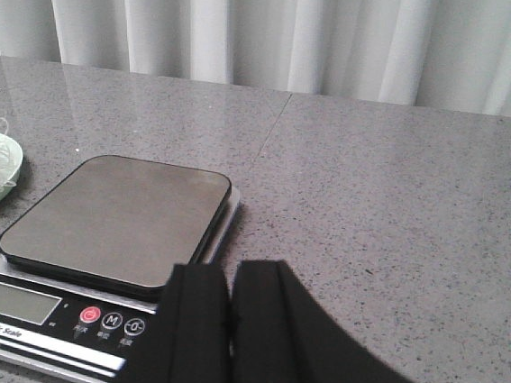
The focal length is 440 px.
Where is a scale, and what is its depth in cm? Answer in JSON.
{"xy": [59, 303], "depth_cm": 27.5}
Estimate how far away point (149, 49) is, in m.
0.710
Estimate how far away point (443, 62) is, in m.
0.614
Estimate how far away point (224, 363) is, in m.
0.075
